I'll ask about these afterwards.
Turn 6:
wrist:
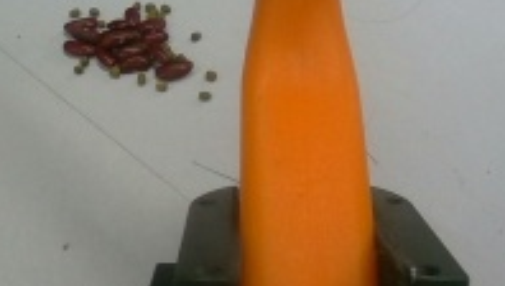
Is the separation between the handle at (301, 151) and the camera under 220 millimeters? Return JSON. {"value": true}
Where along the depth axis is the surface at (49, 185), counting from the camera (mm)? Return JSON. {"value_mm": 230}
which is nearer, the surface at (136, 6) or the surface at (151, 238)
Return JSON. {"value": "surface at (151, 238)"}
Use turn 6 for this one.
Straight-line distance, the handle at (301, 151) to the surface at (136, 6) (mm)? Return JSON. {"value_mm": 221}
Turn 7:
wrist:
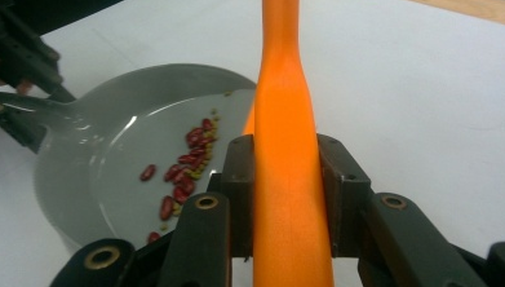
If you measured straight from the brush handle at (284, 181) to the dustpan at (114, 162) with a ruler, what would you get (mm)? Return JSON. {"value_mm": 206}
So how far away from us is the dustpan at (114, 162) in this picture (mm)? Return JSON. {"value_mm": 245}
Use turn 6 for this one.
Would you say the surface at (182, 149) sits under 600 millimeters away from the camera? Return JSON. {"value": true}
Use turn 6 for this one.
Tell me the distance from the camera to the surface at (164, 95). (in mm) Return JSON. {"value_mm": 261}
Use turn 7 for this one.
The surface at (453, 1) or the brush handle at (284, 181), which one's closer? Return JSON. {"value": "brush handle at (284, 181)"}
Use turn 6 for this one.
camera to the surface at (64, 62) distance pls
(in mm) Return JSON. {"value_mm": 273}
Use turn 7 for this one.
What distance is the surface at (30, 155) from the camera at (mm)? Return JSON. {"value_mm": 265}
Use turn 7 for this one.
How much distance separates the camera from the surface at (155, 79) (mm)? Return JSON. {"value_mm": 275}
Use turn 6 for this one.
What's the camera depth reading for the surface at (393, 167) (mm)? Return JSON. {"value_mm": 240}
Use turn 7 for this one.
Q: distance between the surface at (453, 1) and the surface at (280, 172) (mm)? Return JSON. {"value_mm": 425}
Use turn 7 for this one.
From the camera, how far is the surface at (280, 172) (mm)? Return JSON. {"value_mm": 87}
